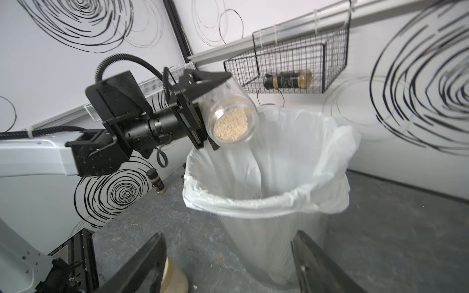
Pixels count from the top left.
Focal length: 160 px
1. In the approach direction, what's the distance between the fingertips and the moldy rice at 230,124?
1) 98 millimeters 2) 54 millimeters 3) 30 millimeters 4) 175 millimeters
4) 175 millimeters
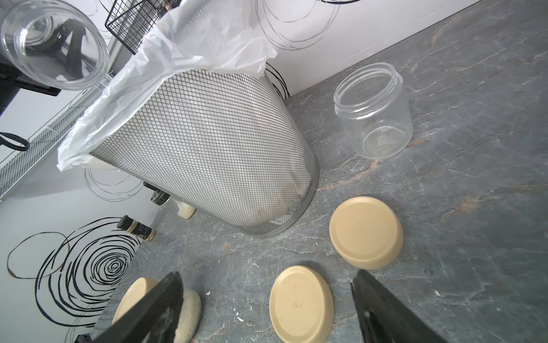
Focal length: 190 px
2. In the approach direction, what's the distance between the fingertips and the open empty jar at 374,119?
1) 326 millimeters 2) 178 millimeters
2) 178 millimeters
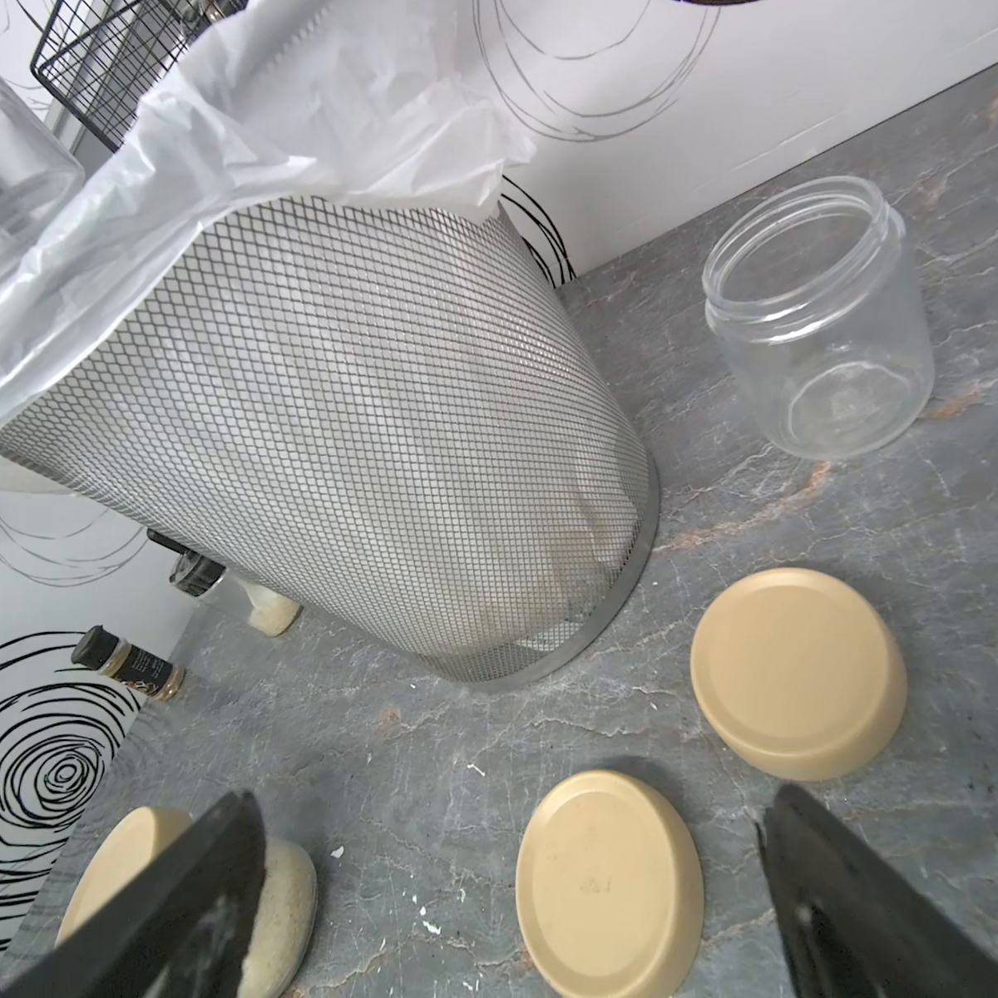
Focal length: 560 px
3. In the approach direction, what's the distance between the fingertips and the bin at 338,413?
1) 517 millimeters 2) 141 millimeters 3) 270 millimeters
2) 141 millimeters
